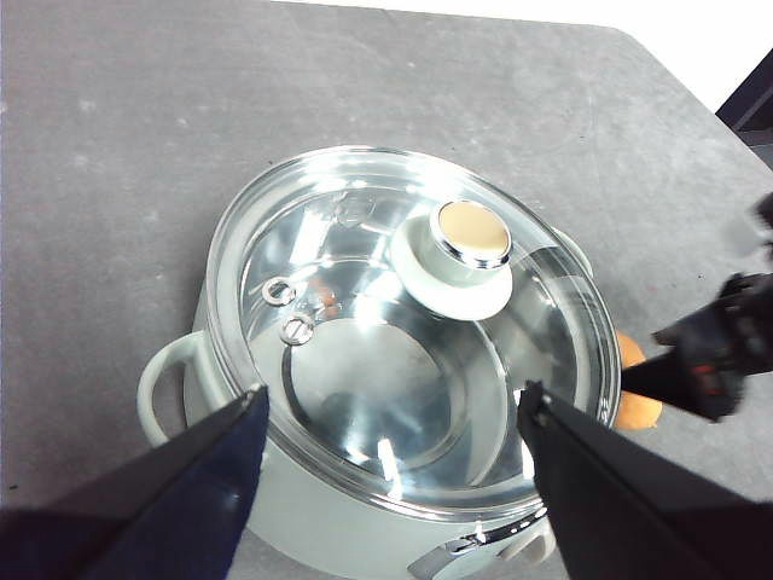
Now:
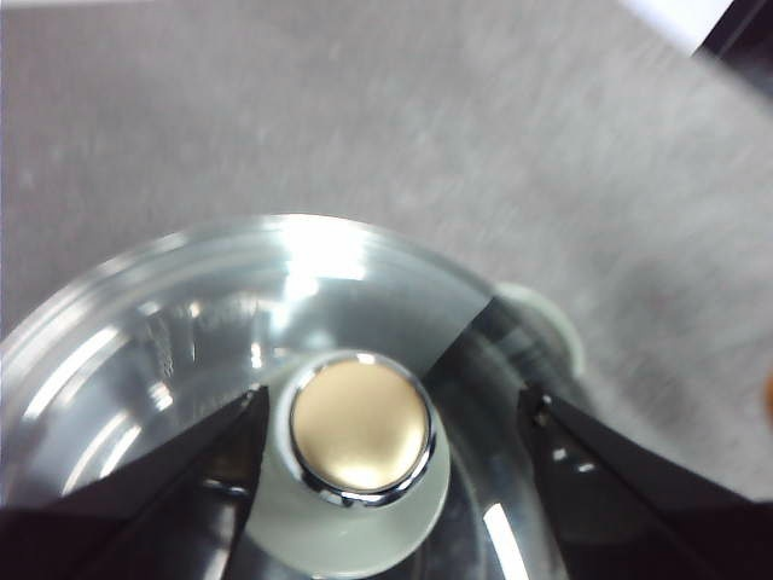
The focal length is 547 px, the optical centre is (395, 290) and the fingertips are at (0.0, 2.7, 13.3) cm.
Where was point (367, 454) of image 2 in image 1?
[479, 243]
